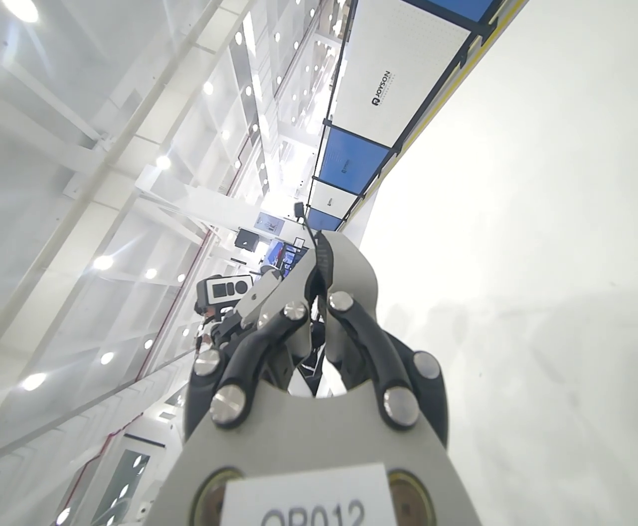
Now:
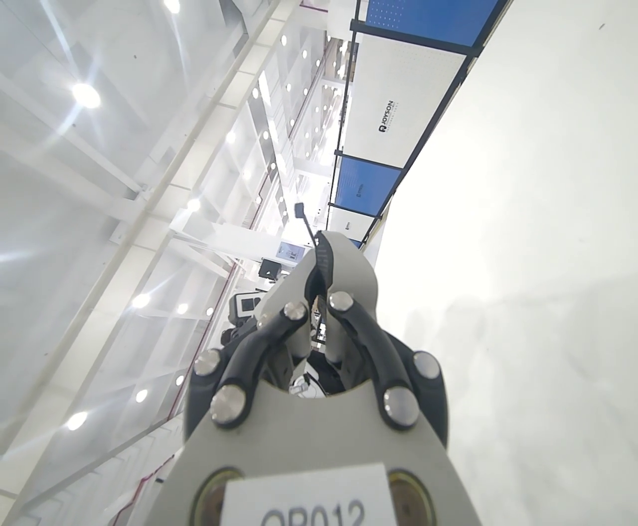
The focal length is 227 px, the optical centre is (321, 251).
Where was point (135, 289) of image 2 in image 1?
[96, 249]
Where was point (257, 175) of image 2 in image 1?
[237, 136]
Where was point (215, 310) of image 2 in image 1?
[186, 276]
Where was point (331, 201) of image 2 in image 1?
[315, 174]
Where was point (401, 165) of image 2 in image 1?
[390, 144]
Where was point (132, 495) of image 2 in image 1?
[99, 449]
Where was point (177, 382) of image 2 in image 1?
[146, 346]
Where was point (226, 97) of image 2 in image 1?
[204, 38]
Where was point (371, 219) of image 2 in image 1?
[353, 197]
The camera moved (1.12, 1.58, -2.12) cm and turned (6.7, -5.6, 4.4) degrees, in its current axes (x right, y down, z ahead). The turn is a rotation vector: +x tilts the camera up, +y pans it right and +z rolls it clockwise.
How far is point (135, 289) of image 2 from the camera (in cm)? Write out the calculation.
Match in image 1: (96, 249)
Lens distortion: too large to triangulate
Depth ≈ 460.4 cm
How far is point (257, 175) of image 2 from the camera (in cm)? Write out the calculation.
Match in image 1: (237, 136)
Lens distortion: small
Corrected for the turn = (237, 136) rotated by (-6.7, 5.6, -4.4) degrees = (258, 176)
Disparity in x = 258 - 257 = 1 px, too small to triangulate
Depth ≈ 745.5 cm
